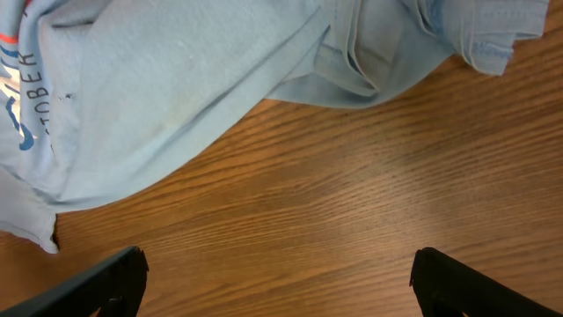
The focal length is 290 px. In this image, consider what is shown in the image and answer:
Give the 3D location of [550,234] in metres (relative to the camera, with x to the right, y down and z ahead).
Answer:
(0.188, 0.054, 0.196)

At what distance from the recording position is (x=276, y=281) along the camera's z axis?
0.964 feet

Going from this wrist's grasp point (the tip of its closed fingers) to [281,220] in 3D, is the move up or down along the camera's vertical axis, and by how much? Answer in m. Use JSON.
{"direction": "down", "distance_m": 0.021}

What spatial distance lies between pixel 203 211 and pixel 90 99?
137mm

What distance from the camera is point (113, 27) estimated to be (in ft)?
0.49

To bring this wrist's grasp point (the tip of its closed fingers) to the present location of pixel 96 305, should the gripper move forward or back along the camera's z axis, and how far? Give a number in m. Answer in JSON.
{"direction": "back", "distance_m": 0.024}

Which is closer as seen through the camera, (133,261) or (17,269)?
(133,261)

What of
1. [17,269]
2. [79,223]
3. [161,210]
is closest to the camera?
[161,210]

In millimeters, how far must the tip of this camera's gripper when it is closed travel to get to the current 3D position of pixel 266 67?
114

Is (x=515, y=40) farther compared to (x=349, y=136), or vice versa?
(x=349, y=136)

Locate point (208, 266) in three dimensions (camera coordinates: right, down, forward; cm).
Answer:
(-7.7, 12.0, 31.2)

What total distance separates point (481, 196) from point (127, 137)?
0.855ft

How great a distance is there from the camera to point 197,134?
219 mm

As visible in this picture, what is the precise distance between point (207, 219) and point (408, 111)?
203 millimetres

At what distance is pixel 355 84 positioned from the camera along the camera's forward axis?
6.84 inches

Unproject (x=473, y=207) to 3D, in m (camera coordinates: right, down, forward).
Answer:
(0.139, 0.036, 0.202)

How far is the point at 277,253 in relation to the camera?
0.27 meters

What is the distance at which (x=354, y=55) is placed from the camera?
16.4cm

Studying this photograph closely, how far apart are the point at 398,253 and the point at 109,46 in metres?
0.25

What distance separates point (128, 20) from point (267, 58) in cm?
7.5

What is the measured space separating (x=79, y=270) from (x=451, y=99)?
483 mm

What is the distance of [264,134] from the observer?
219 millimetres

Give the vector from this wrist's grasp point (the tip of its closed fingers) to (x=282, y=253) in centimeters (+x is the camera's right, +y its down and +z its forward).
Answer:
(0.4, 5.7, 17.8)

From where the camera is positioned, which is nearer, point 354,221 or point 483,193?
point 483,193

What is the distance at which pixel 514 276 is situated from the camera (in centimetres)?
21.9

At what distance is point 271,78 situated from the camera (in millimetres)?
176

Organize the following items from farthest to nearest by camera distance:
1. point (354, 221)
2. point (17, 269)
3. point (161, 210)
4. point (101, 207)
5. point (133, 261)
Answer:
1. point (17, 269)
2. point (101, 207)
3. point (161, 210)
4. point (354, 221)
5. point (133, 261)
